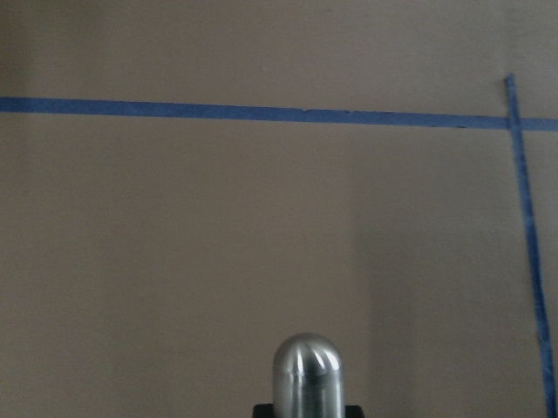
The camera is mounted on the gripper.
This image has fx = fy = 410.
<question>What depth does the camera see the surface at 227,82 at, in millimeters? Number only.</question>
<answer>275</answer>
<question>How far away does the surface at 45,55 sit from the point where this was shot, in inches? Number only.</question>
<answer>10.1</answer>
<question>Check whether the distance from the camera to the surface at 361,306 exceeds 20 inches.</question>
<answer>No</answer>
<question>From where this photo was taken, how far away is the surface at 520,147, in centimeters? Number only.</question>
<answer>30.8</answer>
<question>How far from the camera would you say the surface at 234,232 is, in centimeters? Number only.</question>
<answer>26.3</answer>
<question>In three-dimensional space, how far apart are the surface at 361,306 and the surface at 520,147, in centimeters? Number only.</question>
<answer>17.5</answer>
